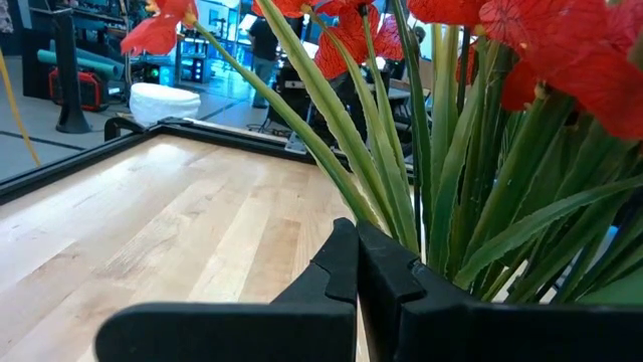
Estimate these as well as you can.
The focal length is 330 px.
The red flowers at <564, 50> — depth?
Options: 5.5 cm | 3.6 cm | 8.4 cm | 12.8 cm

8.4 cm

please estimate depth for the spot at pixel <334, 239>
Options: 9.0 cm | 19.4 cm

9.0 cm

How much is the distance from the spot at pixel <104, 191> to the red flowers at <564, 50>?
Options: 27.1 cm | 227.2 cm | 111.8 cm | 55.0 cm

55.0 cm

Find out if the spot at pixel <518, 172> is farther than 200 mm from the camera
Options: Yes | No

No

